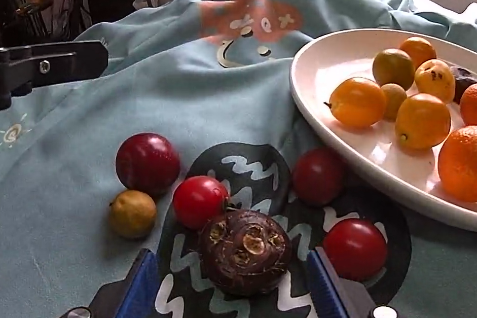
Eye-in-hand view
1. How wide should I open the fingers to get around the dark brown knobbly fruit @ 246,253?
Probably around 4.3 centimetres.
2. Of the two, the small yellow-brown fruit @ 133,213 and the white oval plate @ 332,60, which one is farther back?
The white oval plate is the farther one.
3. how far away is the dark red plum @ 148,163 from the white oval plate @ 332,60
About 18.8 centimetres apart.
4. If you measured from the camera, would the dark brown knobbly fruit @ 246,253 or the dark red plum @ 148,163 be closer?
The dark brown knobbly fruit, I think.
